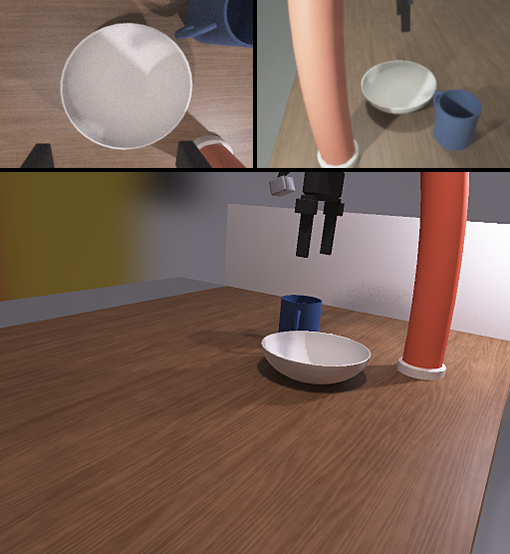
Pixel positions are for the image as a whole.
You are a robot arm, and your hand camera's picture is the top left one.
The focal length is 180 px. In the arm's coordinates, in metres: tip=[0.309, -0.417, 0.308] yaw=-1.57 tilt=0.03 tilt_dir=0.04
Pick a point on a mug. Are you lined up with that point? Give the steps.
Mug: at (216, 11)
Where the gripper would land: (113, 77)
Error right in the picture ≈ 0.116 m
Error up in the picture ≈ 0.093 m
Picture right, in the arm's axes = (cos(yaw), sin(yaw)) = (cos(-1.57), sin(-1.57)) = (0.001, -1.000)
Picture up, in the arm's axes = (-sin(yaw), cos(yaw)) = (1.000, 0.001)
Move = error right × picture right + error up × picture up = 0.116 × (0.001, -1.000) + 0.093 × (1.000, 0.001) = (0.093, -0.116) m
Goal = tip + move = (0.309, -0.417) + (0.093, -0.116) = (0.402, -0.533) m
Distance to move = √(0.093² + (-0.116)²) = 0.149 m
Lined up (within 0.02 m)? 0.149 ≥ 0.02, so no
